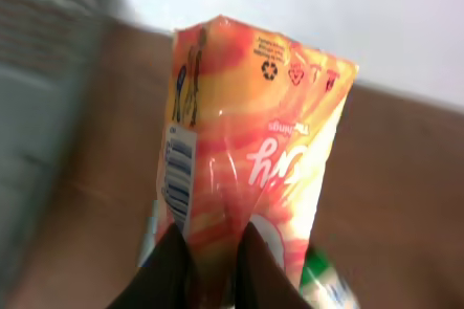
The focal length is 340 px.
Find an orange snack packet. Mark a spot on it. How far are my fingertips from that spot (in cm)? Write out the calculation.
Where the fingertips would meet: pixel (201, 241), depth ≈ 9.5 cm
Orange snack packet: pixel (259, 88), depth ≈ 7.7 cm
Forward = object depth − fingertip depth = 7.7 − 9.5 = -1.8 cm
Right of the fingertips ≈ 1.3 cm
Down from the fingertips ≈ -4.1 cm
Total distance = √(forward² + right² + down²) = √((-1.8)² + 1.3² + (-4.1)²) = 4.7 cm
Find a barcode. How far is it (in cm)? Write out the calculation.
Location: (179, 147)
Edges: (176, 224), (181, 127)
Size in pixels = √((181 − 176)² + (224 − 127)²) = 97 px
Real size ≈ 2.4 cm
Depth = focal length × real size / size in pixels = 340 × 2.4 / 97 = 8.4 cm
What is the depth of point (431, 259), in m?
0.584
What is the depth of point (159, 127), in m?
0.573
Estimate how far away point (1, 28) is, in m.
0.475
